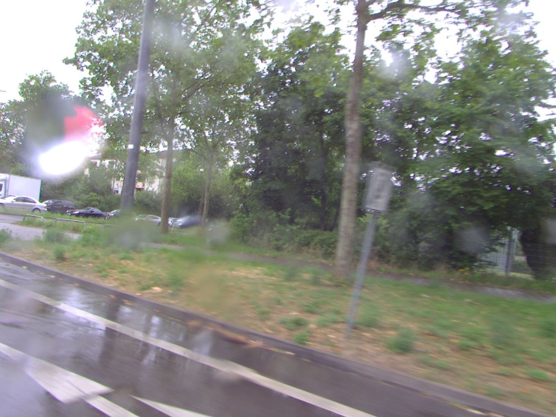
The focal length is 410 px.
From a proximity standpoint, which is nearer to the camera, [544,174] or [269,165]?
[544,174]

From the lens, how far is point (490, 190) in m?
14.6

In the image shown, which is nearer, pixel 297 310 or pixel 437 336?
pixel 437 336

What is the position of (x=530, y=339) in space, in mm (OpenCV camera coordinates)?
(3883, 1945, 6381)

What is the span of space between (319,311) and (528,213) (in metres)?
11.0

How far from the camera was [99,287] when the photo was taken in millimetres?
7961

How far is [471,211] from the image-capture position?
48.1 ft

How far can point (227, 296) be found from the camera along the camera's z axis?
7656 mm

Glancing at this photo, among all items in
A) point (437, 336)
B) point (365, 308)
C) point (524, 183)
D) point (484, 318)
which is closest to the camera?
point (437, 336)

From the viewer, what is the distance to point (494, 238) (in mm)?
15725

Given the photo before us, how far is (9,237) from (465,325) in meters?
12.2

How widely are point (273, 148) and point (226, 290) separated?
1261 centimetres

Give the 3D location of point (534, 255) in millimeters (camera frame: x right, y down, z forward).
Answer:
(9674, 1746, 15821)

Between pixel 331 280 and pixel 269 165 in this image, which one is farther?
pixel 269 165

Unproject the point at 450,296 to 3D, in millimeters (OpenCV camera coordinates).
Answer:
(3792, 1867, 9120)

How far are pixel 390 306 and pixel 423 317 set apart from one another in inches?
29.2

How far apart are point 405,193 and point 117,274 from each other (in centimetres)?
1199

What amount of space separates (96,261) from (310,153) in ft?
54.1

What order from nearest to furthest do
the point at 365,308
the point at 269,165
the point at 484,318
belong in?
the point at 365,308, the point at 484,318, the point at 269,165

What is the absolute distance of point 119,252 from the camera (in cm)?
1112

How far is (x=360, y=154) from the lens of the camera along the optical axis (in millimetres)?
8755

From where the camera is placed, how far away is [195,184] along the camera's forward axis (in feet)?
216

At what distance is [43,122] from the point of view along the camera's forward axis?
139 feet
